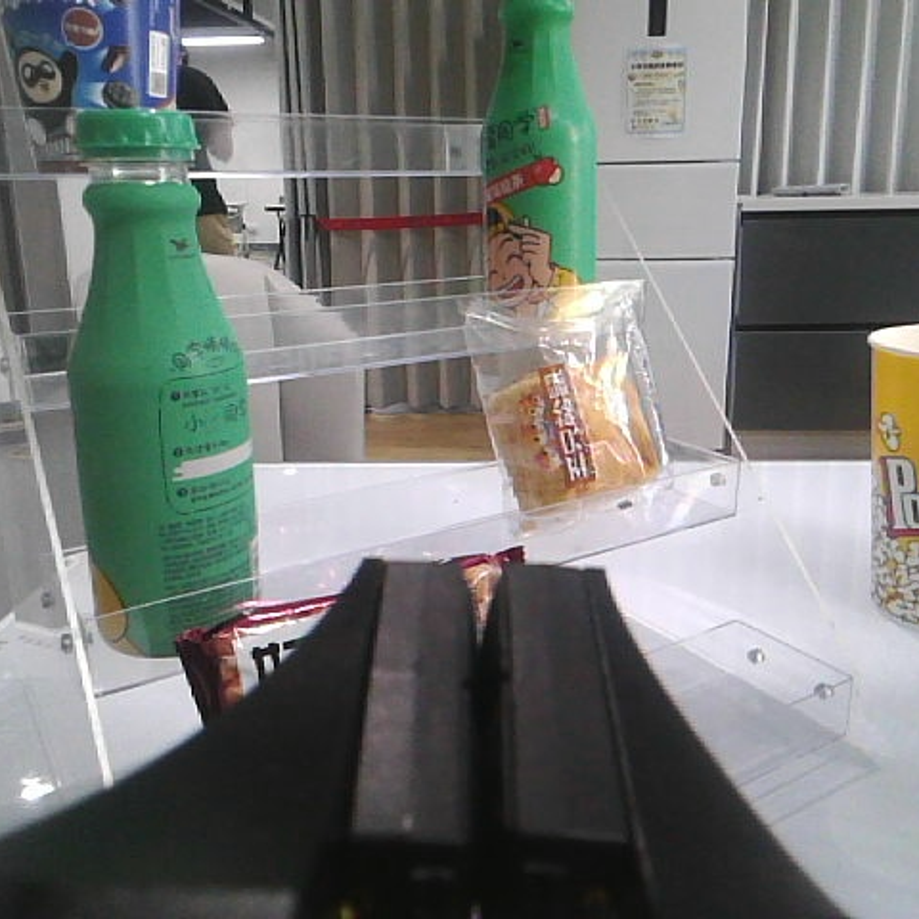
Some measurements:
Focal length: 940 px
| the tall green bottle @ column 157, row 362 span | 0.19 m |
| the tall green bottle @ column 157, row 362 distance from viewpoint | 0.34 m |
